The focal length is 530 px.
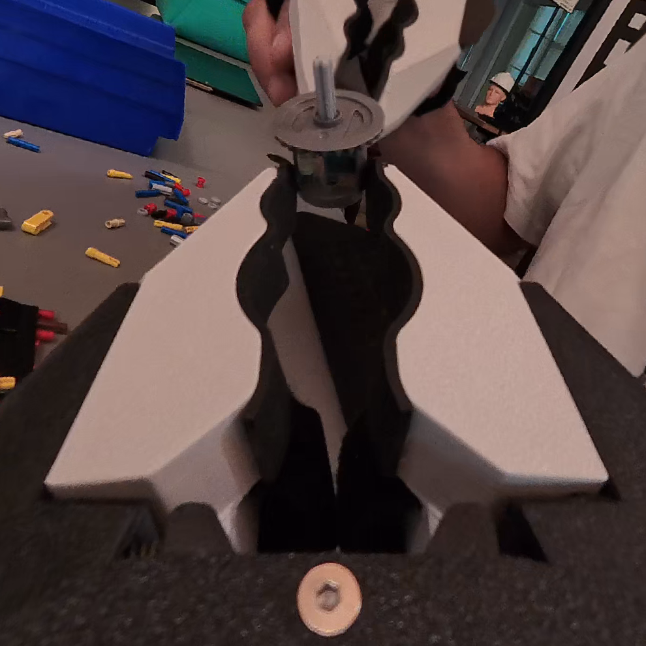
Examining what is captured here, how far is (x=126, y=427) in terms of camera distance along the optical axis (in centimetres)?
7.4

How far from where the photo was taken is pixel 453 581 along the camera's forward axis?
0.183ft

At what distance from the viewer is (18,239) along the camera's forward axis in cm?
32.0

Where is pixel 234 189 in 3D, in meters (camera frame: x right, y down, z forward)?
(-0.090, -0.142, 0.527)

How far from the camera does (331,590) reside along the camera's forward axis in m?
0.06

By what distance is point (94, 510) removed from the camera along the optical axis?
2.61 inches

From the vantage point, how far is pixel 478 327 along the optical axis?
0.09 meters

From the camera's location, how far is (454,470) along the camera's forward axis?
70 millimetres

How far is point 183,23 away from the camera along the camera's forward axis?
3.925ft

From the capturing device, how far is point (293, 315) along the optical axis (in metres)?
0.38
